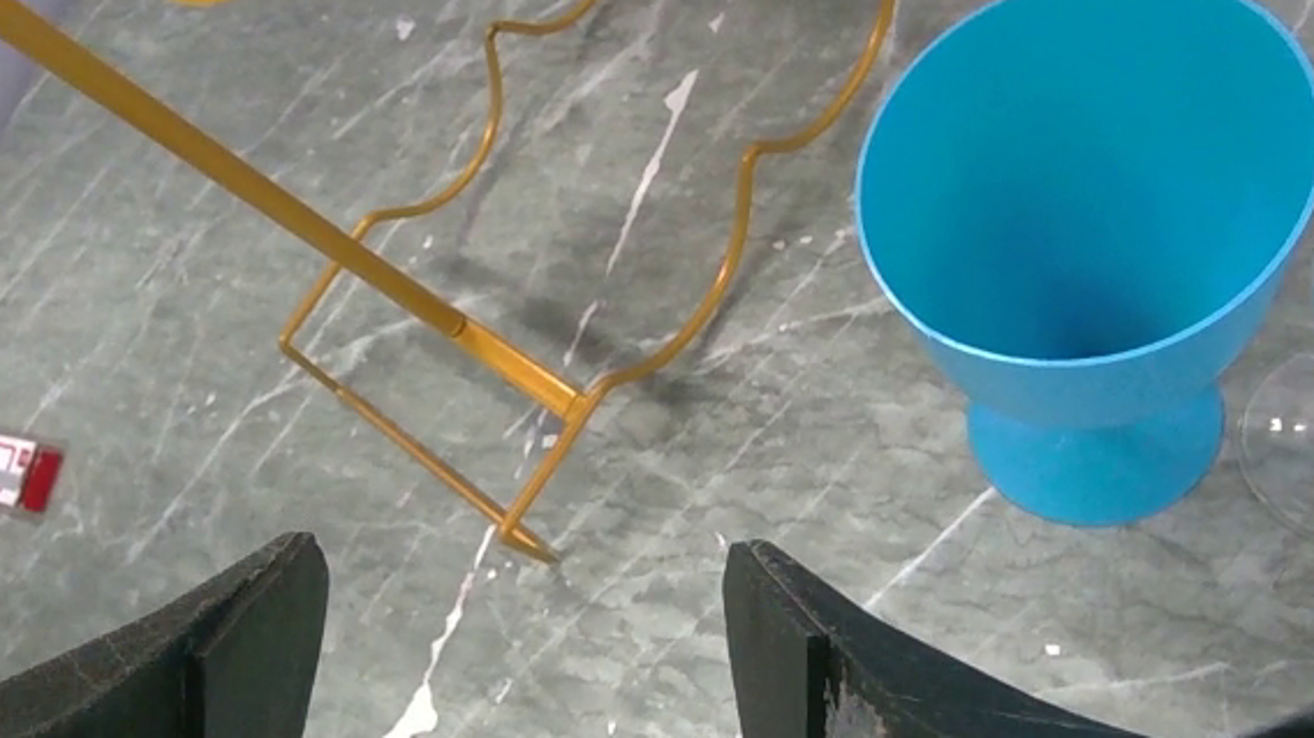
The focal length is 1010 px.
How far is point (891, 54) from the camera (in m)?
0.398
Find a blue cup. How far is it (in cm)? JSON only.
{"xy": [1093, 170], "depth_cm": 24.2}
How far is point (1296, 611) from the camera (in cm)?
28.8
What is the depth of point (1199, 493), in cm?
30.8
